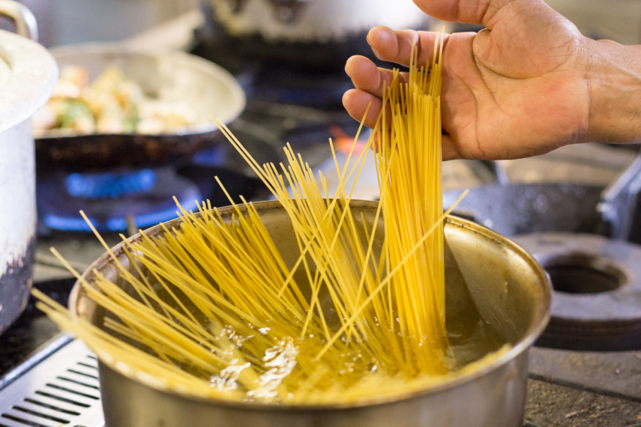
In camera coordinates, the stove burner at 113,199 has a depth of 0.888 m.
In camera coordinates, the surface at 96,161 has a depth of 0.837 m.
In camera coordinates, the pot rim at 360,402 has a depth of 0.425 m.
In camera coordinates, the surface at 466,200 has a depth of 0.848 m.
